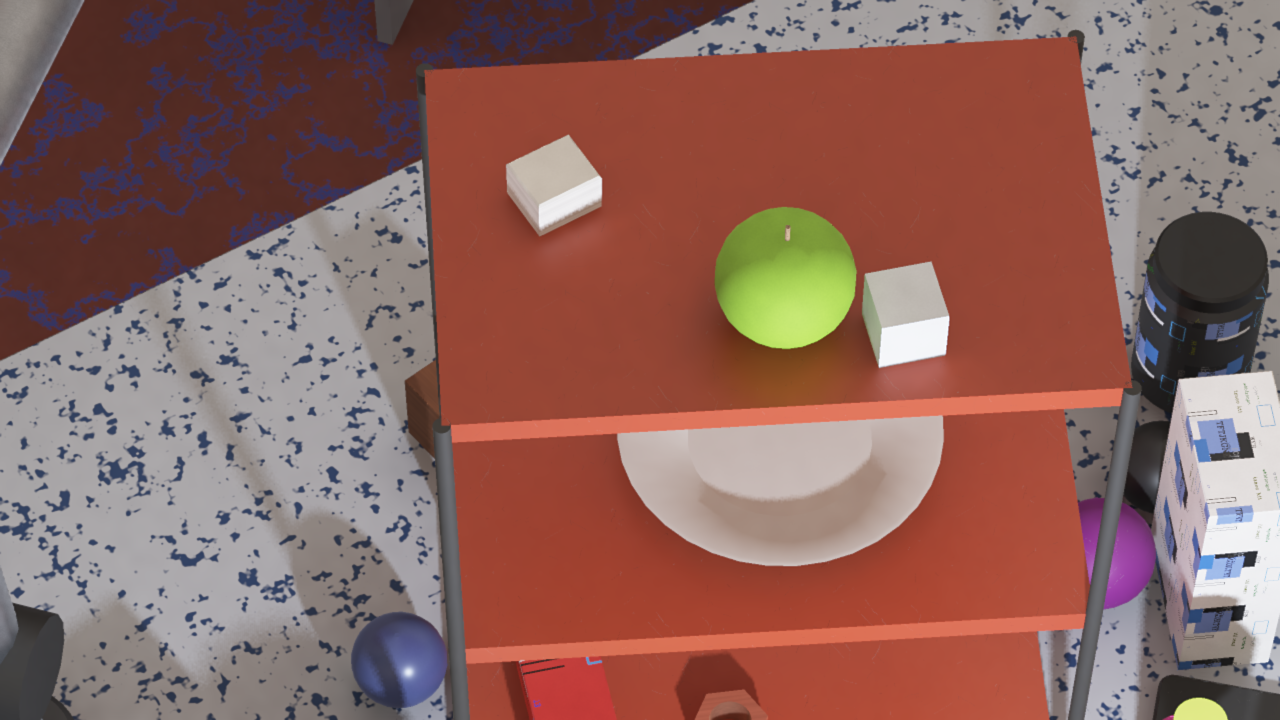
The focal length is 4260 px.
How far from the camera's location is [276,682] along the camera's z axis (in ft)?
8.311

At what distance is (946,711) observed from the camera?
2.504m

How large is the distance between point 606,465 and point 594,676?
19.1 centimetres

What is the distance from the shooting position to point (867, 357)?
2.124m

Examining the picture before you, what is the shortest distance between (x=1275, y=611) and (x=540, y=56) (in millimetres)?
1399

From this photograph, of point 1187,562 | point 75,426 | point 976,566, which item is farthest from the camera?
point 75,426

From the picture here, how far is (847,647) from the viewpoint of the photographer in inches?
99.57

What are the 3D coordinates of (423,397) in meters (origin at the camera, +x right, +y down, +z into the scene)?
(-0.131, 0.023, 2.580)

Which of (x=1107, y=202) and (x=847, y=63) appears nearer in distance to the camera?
(x=847, y=63)

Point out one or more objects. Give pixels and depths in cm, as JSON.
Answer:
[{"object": "cube", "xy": [905, 314], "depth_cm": 209.8}, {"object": "jar", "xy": [1199, 304], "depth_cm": 254.2}]

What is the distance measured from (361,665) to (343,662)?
53mm

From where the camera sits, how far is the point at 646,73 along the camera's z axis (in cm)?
222.7

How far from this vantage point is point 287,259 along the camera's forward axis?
2.710 meters

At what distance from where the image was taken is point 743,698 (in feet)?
8.155

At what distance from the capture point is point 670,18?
12.374ft

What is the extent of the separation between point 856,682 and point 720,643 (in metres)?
0.243

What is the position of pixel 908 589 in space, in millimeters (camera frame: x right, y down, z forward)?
(145, 124, 2300)

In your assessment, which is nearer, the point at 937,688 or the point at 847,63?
the point at 847,63
